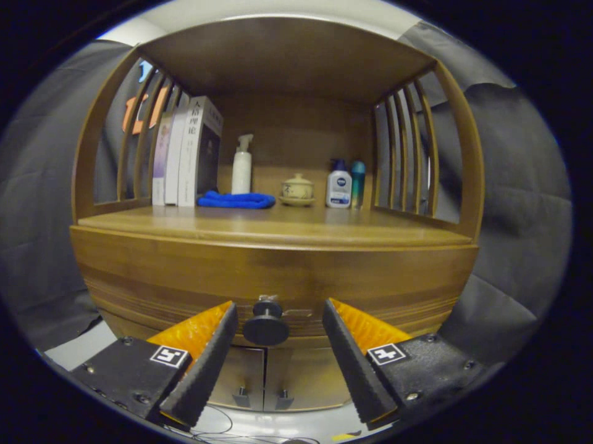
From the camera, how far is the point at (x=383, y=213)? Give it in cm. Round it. The distance between the lens and the point at (x=383, y=213) is 43 cm.
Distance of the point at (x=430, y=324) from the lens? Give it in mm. Seen from the camera, the point at (x=430, y=324) lies at a depth of 201 mm.
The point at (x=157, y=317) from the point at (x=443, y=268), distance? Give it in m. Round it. The distance from the point at (x=157, y=317) to the point at (x=443, y=268) is 0.35 m.
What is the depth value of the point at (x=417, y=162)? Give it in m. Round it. The z-distance from the camera to the point at (x=417, y=162) is 0.32 m.
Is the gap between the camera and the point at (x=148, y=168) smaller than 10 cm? no
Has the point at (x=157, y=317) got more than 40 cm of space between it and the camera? no
